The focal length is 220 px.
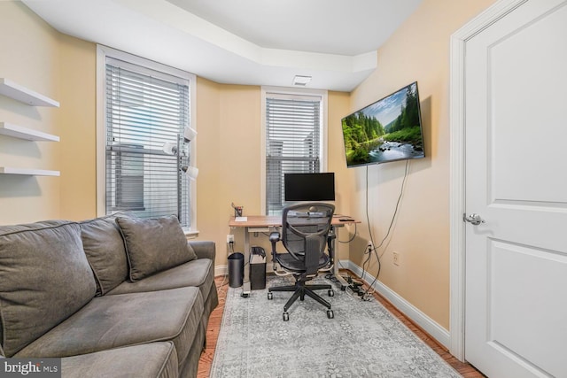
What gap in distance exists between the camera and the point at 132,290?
142cm

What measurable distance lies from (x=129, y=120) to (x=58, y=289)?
1.80 metres

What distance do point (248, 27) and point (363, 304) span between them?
2.89 meters

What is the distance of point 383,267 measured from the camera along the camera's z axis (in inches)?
92.6

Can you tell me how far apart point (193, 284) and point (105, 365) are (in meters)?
0.72

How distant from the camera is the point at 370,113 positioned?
2195mm

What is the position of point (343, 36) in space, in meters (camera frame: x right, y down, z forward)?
(0.61, -1.56, 2.28)

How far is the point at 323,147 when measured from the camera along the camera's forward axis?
312 centimetres

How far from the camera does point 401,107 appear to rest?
183cm

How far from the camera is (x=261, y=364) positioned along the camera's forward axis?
4.68ft

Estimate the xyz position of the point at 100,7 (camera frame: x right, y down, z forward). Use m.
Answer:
(-1.33, -1.32, 1.61)

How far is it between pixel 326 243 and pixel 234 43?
2.17 meters

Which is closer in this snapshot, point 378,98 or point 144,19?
point 144,19

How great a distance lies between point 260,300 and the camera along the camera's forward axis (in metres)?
2.24

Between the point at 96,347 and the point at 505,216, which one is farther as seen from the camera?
the point at 505,216

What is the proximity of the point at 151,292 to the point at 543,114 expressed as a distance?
2338 mm

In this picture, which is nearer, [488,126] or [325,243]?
[488,126]

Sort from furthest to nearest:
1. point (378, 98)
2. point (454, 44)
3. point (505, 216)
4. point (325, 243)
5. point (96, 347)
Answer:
point (378, 98), point (325, 243), point (454, 44), point (505, 216), point (96, 347)

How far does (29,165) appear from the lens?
62.7 inches

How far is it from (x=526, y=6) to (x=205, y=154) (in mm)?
2796

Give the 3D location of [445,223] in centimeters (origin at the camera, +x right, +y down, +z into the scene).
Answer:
(118, 25, 162)

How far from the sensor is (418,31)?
187 centimetres

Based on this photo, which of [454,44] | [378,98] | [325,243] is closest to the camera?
[454,44]
